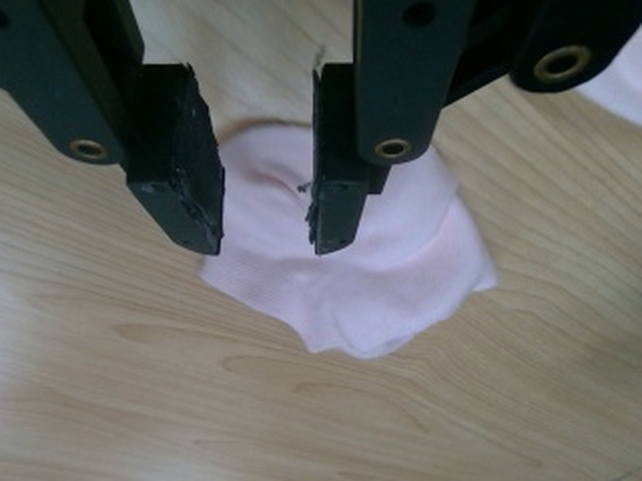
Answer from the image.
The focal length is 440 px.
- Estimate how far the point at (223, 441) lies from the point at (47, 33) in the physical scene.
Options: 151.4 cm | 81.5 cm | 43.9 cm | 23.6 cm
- 23.6 cm
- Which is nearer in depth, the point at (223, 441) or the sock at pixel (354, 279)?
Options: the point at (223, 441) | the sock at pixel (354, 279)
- the sock at pixel (354, 279)
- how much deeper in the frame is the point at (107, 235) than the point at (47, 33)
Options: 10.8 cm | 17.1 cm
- 10.8 cm
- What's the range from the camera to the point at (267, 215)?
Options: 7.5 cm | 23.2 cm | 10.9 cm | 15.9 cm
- 15.9 cm
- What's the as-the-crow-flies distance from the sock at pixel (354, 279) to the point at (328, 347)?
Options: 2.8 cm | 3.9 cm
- 3.9 cm
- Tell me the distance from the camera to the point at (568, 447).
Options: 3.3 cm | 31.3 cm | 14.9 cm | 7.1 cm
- 31.3 cm
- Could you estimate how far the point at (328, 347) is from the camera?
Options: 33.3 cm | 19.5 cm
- 19.5 cm
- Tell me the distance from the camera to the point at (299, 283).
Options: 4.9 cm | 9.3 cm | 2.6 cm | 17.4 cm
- 17.4 cm
